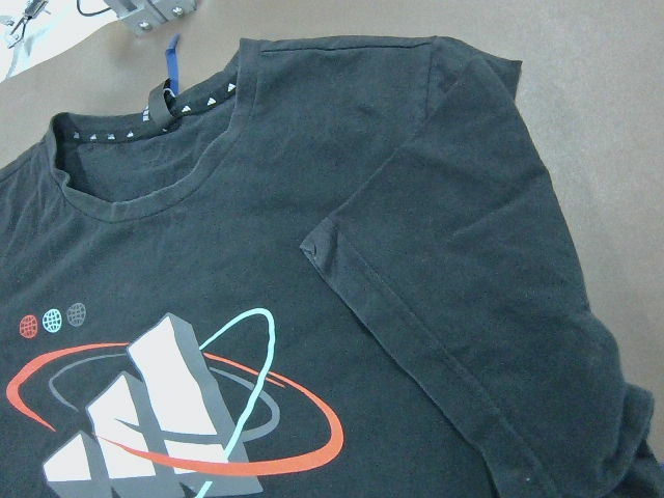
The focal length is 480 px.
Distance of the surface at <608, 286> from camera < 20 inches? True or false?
true

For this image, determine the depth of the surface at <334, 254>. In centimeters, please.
28.9 centimeters

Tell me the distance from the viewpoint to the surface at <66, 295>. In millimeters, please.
359 millimeters

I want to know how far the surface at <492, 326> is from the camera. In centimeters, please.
23.8 centimeters

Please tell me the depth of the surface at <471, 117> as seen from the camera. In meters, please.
0.267 meters

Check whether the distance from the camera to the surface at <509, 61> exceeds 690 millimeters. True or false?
false

